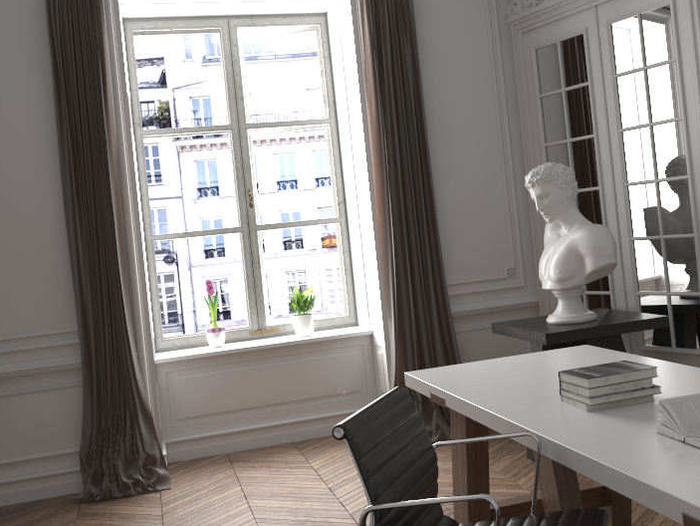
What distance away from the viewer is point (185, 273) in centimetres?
909

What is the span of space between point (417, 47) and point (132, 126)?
205 centimetres

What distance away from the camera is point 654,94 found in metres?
4.99

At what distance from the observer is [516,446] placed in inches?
209

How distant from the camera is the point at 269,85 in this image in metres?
9.25

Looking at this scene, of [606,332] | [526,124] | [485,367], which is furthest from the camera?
[526,124]

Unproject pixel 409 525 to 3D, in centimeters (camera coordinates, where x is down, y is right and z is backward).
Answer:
(69, 16, -236)

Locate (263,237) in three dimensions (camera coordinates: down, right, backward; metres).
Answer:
(-0.27, -0.90, -9.26)

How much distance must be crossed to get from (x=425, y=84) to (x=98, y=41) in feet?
6.96

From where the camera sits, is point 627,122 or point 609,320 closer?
point 609,320

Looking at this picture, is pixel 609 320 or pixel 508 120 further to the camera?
pixel 508 120

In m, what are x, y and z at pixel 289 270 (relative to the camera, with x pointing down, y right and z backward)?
(0.07, -0.63, -9.32)

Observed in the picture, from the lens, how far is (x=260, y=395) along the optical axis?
6.08m

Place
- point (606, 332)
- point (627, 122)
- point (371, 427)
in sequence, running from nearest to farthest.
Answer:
point (371, 427) → point (606, 332) → point (627, 122)

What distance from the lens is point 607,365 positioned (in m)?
2.93

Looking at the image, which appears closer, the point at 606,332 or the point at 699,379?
the point at 699,379

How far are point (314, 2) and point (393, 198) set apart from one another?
1558mm

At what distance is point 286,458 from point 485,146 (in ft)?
8.12

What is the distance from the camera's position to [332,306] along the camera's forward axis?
30.8 feet

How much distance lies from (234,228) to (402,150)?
1375 mm

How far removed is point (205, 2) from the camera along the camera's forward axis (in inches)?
235

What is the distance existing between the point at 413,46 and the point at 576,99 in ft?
3.71

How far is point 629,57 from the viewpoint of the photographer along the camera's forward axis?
16.8 ft
